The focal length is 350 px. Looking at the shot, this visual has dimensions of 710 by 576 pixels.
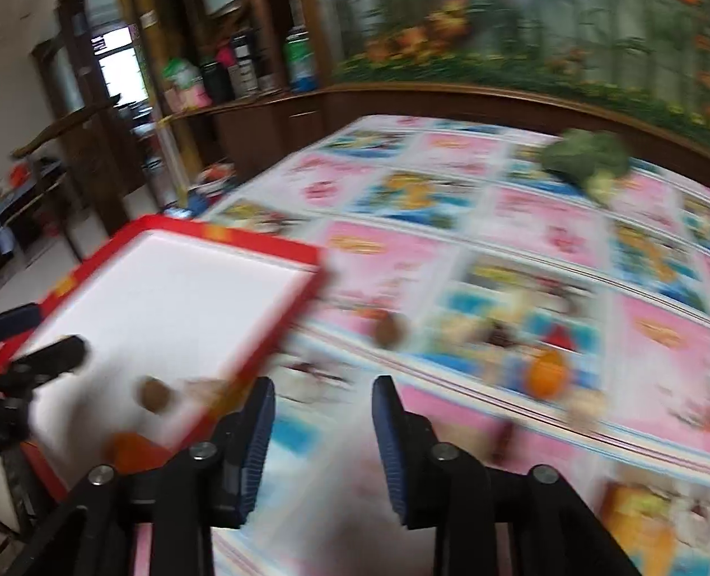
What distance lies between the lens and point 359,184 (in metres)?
0.42

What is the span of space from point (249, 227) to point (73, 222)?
3.93 metres

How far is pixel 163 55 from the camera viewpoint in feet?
4.73

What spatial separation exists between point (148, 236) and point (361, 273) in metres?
0.27

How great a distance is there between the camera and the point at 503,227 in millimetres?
318

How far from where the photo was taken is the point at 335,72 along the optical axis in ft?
4.31

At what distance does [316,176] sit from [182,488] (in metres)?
0.44

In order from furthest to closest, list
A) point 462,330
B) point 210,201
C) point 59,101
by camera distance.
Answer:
point 59,101, point 210,201, point 462,330

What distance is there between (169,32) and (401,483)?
2.33 metres

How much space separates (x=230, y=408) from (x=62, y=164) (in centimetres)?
397.2

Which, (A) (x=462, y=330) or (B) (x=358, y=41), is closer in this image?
(A) (x=462, y=330)

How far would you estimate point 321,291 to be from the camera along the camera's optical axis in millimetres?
277

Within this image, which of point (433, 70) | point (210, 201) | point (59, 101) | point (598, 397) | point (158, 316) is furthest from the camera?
point (59, 101)

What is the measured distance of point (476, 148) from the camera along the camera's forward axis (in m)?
0.48

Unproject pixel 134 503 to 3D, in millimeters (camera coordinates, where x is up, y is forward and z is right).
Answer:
(-50, 56, -50)

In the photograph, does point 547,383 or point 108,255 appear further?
point 108,255

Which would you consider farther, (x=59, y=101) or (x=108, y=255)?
(x=59, y=101)

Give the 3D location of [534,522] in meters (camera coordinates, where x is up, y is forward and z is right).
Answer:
(-0.050, 0.055, 0.041)

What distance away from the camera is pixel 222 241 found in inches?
12.48

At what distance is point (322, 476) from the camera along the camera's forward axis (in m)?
0.16

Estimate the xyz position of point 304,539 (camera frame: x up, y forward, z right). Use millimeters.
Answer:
(-123, 135, -21)

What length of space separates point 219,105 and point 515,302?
172.6 cm

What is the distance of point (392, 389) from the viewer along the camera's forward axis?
0.11 metres
